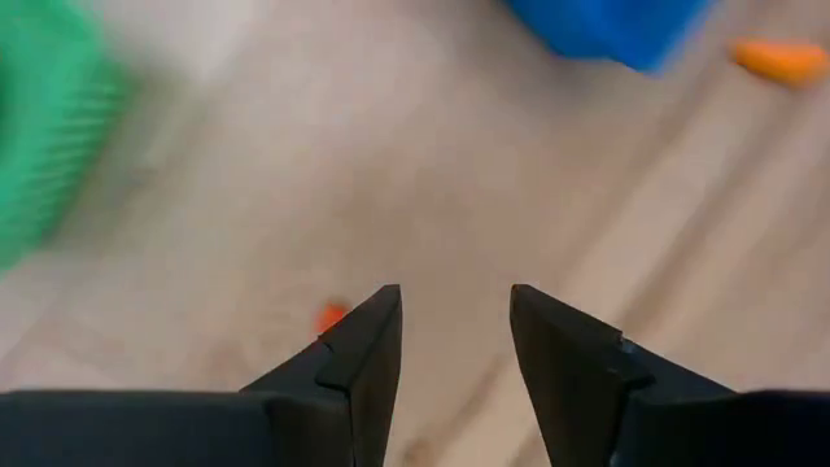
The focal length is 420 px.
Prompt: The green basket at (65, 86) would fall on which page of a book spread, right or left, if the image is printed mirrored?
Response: right

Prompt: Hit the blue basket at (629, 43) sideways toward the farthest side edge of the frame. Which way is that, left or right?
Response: left

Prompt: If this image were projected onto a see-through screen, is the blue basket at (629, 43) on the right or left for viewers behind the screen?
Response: left

